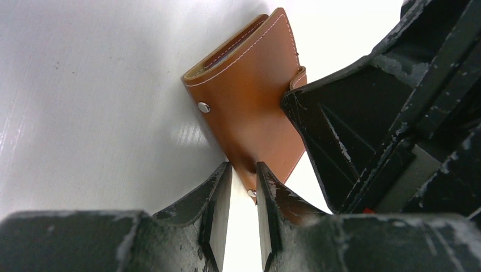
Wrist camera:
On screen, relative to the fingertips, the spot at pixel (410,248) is lower.
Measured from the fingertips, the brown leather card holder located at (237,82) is 5.3 cm away.
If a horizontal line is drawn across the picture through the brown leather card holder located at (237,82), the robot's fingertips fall below it.
